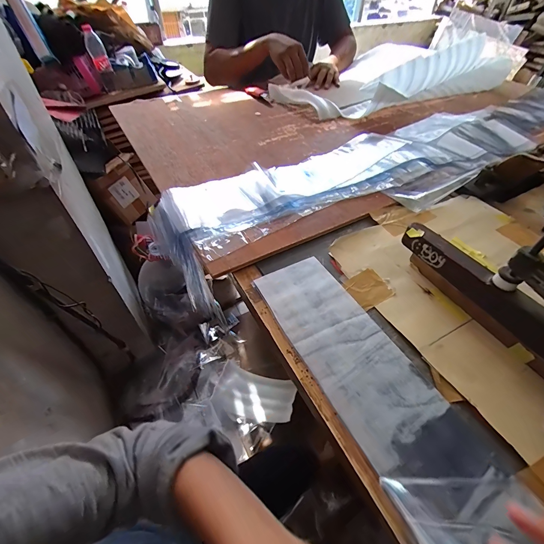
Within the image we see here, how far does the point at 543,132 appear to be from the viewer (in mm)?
703

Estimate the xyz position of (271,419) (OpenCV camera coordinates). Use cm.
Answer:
(-0.2, 52.9, 104.9)

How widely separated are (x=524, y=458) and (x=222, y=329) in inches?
47.41

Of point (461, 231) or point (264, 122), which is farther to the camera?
point (264, 122)

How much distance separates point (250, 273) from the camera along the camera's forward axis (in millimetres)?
415

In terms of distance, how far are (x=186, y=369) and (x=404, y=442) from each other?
1.083 meters

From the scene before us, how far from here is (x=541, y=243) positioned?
0.903 feet

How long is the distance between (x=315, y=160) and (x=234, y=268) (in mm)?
316

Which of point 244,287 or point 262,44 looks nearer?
point 244,287

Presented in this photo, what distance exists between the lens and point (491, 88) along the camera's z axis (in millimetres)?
906

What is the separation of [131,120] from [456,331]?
2.867 ft

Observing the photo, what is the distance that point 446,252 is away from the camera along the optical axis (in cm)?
36.3

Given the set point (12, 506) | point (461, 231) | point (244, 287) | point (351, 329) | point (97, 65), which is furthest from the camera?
point (97, 65)

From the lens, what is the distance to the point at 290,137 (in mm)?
699

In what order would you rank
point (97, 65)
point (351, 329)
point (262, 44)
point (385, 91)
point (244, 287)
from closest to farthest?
point (351, 329), point (244, 287), point (385, 91), point (262, 44), point (97, 65)

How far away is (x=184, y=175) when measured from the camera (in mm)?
595

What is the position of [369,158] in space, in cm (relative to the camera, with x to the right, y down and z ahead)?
(21.0, -24.4, 63.1)

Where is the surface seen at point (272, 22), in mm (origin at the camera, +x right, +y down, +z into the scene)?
(2, -886, 1043)

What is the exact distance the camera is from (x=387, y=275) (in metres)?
0.409

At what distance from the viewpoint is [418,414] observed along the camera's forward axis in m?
0.288

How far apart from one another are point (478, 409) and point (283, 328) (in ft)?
0.697

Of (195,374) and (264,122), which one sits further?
(195,374)

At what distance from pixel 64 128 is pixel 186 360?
0.953 metres
